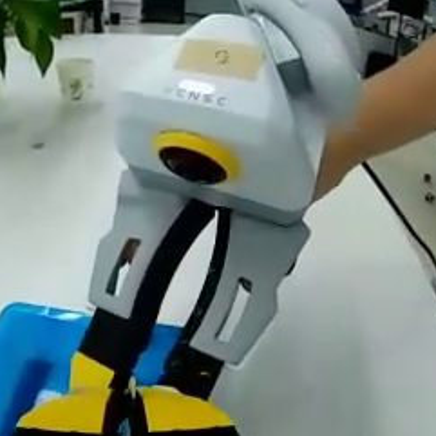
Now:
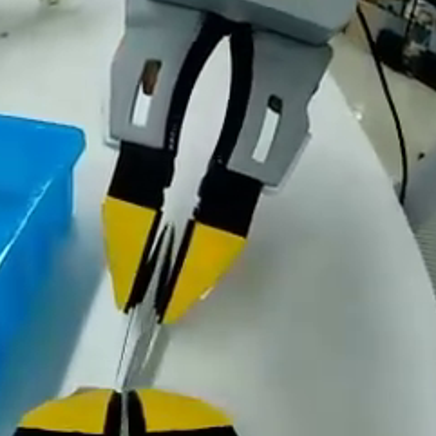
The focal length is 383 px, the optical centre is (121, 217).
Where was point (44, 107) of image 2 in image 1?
hidden
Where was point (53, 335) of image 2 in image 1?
out of view
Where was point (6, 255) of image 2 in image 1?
out of view
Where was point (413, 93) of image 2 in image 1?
hidden
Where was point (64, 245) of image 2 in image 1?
hidden
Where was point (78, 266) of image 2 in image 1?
out of view
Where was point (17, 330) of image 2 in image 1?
out of view
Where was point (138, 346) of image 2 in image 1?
out of view
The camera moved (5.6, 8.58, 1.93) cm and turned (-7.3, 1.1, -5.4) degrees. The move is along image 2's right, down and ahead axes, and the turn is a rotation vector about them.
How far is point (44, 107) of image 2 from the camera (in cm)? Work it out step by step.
Match in image 1: hidden, so can't triangulate
Depth by eye ≈ 32.5 cm
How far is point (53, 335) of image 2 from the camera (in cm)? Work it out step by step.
Match in image 1: out of view, so can't triangulate
Depth by eye ≈ 16.3 cm
